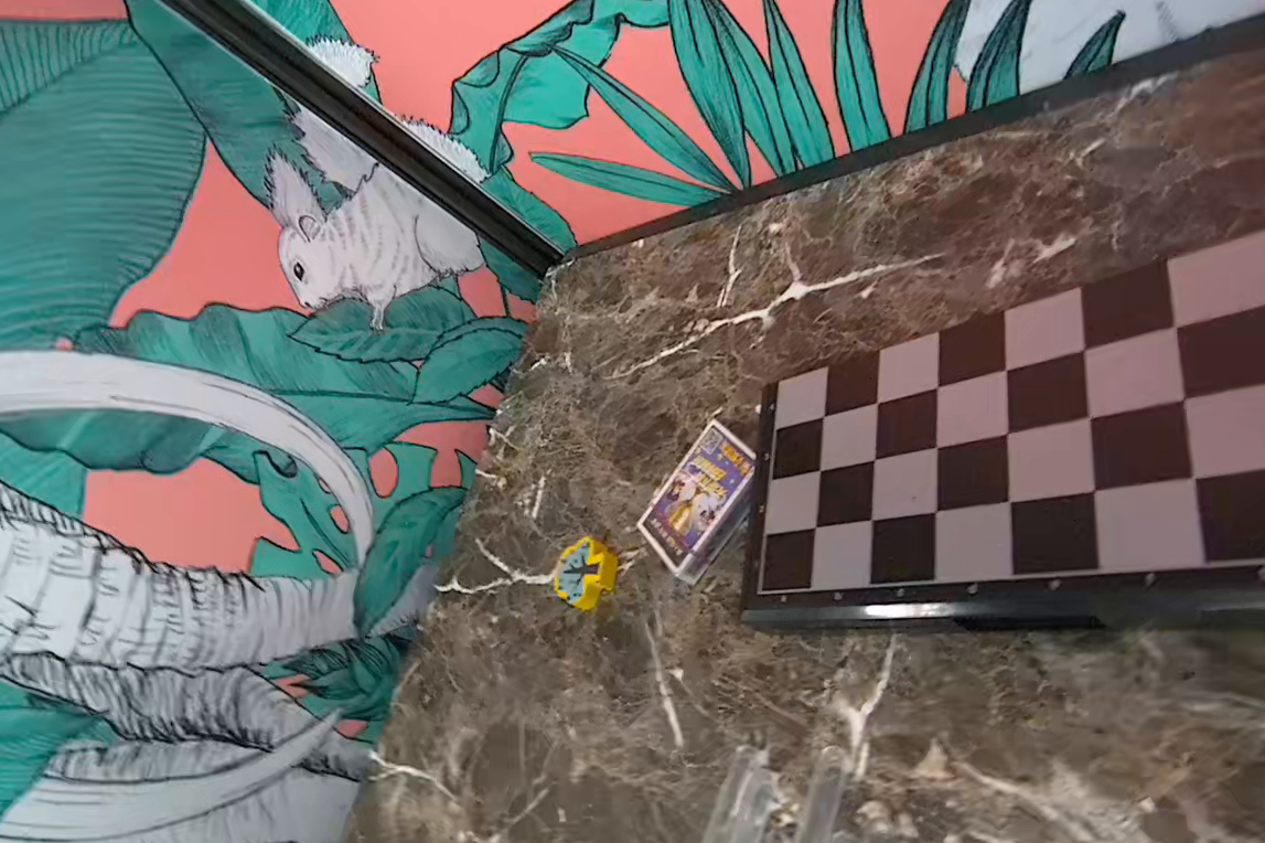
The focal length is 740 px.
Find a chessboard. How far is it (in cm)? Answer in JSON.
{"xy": [1224, 434], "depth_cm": 27.9}
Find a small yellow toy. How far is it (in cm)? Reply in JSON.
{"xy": [585, 572], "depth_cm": 55.6}
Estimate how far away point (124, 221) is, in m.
0.64
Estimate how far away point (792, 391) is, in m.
0.45
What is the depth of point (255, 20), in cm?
67.2
